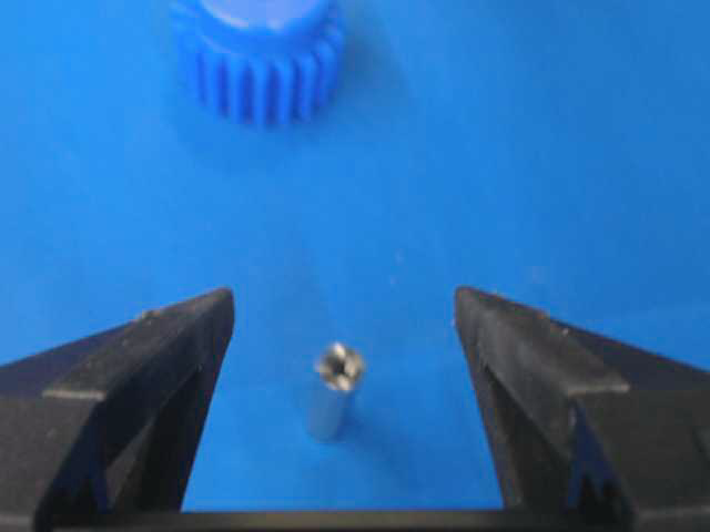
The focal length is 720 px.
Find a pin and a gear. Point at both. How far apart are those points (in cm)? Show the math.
Pin: pixel (331, 390), depth: about 18.1 cm
Gear: pixel (267, 61), depth: about 25.4 cm
Difference in the image plane: about 10.7 cm
Depth difference = 25.4 - 18.1 = 7.3 cm
Distance = sqrt(difference in the image plane^2 + depth difference^2) = sqrt(10.7^2 + 7.3^2) = 13.0 cm
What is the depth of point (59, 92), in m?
0.273
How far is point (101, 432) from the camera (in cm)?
9.5
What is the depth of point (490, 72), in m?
0.305
